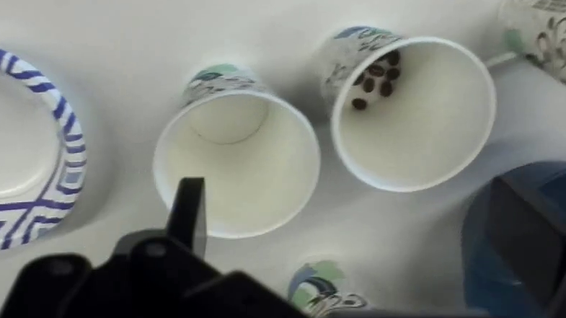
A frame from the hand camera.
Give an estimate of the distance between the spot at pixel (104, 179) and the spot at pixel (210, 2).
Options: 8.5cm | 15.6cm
15.6cm
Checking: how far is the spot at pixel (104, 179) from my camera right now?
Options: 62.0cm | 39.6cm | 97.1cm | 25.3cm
39.6cm
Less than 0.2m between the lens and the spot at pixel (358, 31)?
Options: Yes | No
No
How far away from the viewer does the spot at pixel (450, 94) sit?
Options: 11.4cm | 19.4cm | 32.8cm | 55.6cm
32.8cm
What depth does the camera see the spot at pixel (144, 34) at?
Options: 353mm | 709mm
353mm
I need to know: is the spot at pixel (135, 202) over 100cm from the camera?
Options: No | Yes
No
